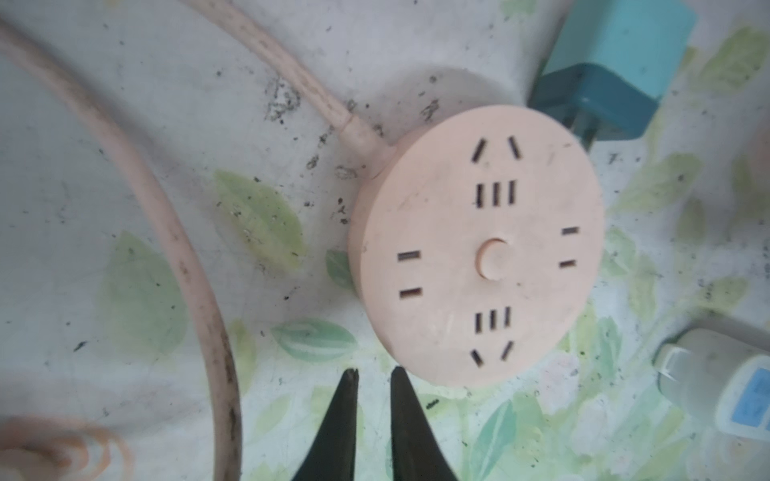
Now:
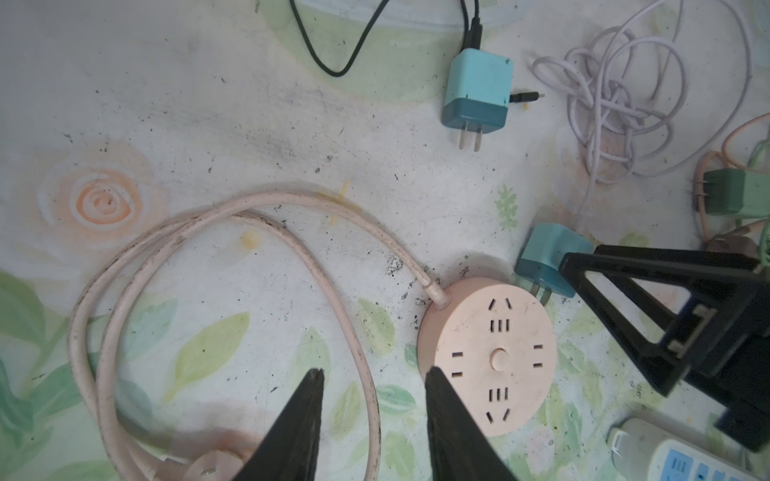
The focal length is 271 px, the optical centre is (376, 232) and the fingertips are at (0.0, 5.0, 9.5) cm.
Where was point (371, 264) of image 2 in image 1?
[230, 98]
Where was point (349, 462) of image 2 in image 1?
[253, 436]
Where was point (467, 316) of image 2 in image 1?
[426, 176]
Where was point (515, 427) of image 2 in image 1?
[521, 367]
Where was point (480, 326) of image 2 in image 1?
[454, 198]
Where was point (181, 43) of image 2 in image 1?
out of view
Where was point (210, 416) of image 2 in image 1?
out of view
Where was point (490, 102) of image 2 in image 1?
out of view
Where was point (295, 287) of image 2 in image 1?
[64, 154]
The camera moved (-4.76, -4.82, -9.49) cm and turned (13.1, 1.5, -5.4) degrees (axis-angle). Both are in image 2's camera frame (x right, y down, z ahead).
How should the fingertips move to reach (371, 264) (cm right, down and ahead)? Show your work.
In image 1: (230, 98)
Lens distortion: small
Corrected for the turn = (230, 98) rotated by (-13.1, -1.5, 5.4) degrees = (243, 155)
Disparity in x = 243 − 371 = -128 px
Pixels from centre = 243 − 376 = -133 px
Depth = (focal length × move right − pixels from centre × move ahead) / disparity = (271 × (-4.76) − (-133) × (-9.49)) / (-128) = (-1289.96 − 1262.17) / (-128) = -2552.13 / (-128) = 19.9 cm
Right of the camera ≈ -0.4 cm
Down from the camera ≈ 2.2 cm
From the fingertips = (right, down, depth) − fingertips = (-0.4, 2.2, 19.9) − (0.0, 5.0, 9.5) = (-0.4, -2.8, 10.4) cm
Would the fingertips close on that exact spot? no
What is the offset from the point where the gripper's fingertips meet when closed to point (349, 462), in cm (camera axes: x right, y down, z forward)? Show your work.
In image 1: (253, 436)
Lens distortion: small
Corrected for the turn = (253, 436) rotated by (-13.1, -1.5, 5.4) degrees = (186, 542)
Disparity in x = 186 − 349 = -163 px
Pixels from centre = 186 − 376 = -190 px
Depth = (focal length × move right − pixels from centre × move ahead) / disparity = (271 × (-4.76) − (-190) × (-9.49)) / (-163) = (-1289.96 − 1803.1) / (-163) = -3093.06 / (-163) = 19.0 cm
Right of the camera ≈ -1.9 cm
Down from the camera ≈ 15.1 cm
From the fingertips = (right, down, depth) − fingertips = (-1.9, 15.1, 19.0) − (0.0, 5.0, 9.5) = (-1.9, 10.1, 9.5) cm
Would the fingertips close on that exact spot? no
